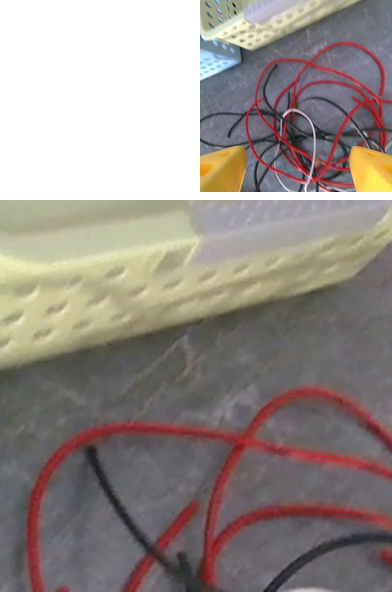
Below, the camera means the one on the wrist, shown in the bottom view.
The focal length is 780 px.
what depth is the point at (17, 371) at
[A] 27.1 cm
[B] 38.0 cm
A
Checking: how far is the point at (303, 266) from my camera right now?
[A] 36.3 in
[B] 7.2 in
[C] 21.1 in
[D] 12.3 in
D
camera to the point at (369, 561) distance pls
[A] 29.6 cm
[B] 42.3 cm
A
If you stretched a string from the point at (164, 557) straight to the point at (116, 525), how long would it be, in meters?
0.019 m.
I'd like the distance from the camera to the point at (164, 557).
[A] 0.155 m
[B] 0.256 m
B
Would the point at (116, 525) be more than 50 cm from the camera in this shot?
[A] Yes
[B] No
B
